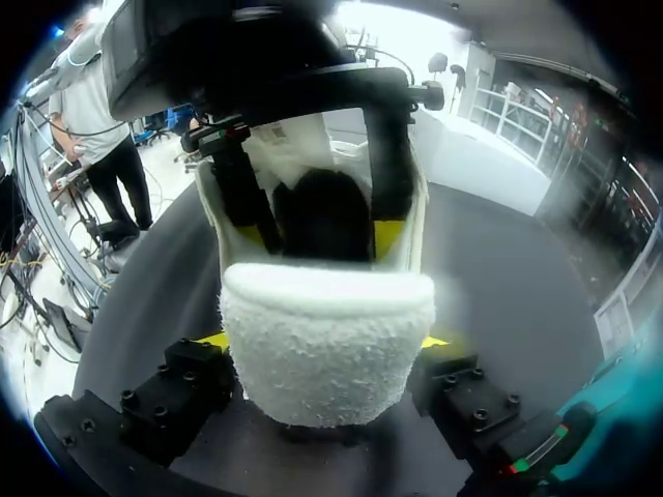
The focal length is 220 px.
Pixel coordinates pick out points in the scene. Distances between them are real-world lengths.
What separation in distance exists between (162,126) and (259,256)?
13.263ft

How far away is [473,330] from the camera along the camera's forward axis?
146 mm

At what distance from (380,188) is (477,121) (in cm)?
520.5

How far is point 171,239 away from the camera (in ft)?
0.64

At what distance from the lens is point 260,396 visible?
61mm

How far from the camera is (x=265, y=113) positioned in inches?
3.35

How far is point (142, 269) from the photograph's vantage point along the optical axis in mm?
162

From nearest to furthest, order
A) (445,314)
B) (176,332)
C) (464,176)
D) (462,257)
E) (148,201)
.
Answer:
1. (176,332)
2. (445,314)
3. (462,257)
4. (464,176)
5. (148,201)

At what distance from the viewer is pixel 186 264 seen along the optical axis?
173mm

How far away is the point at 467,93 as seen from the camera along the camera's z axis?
9.278 feet

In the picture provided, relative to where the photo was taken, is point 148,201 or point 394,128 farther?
point 148,201

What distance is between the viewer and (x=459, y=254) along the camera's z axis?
20.9cm

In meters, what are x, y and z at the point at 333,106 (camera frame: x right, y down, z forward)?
(0.004, -0.065, 0.083)

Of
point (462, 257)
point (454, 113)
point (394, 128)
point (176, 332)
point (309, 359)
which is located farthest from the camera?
point (454, 113)

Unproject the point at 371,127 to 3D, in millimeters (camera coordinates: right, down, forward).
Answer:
(22, -58, 91)

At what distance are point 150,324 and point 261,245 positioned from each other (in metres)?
0.12

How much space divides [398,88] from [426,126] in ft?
1.08

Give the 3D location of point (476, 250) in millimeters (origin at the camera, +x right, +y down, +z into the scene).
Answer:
(181, 0, 216)

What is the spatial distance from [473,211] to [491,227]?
0.125ft

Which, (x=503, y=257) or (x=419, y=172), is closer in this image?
(x=419, y=172)

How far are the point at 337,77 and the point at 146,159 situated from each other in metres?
3.67

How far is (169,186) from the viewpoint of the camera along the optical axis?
5.536ft

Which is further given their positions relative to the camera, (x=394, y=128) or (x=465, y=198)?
(x=465, y=198)
